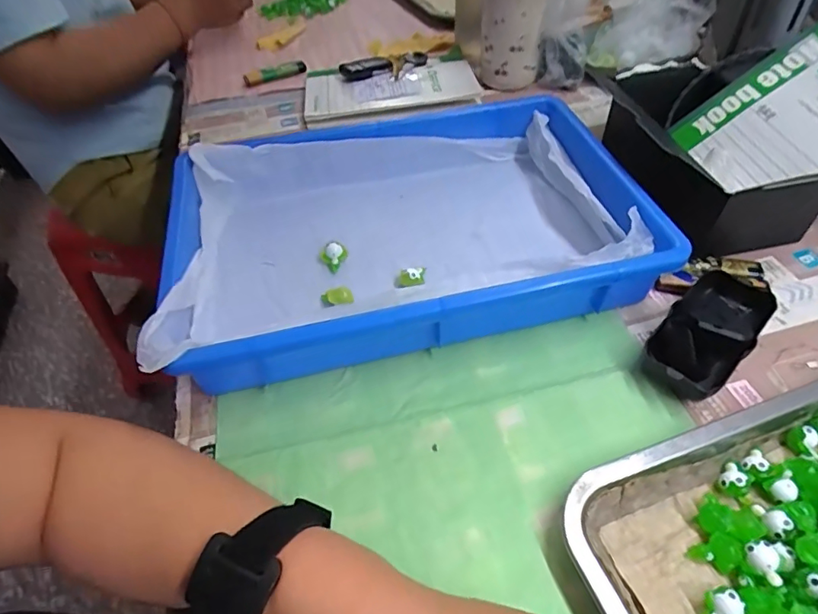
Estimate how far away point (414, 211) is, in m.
0.399
